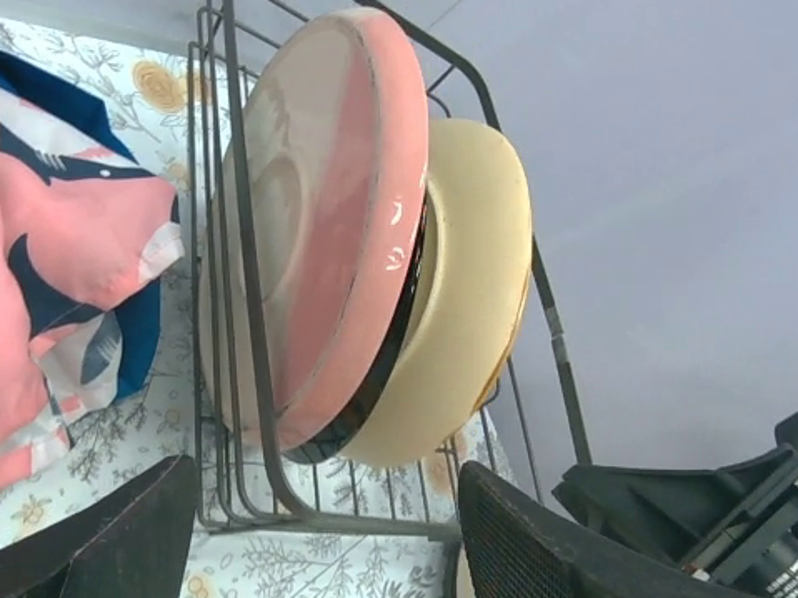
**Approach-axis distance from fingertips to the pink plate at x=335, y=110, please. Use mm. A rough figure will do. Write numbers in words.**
One hundred seventy-seven millimetres.

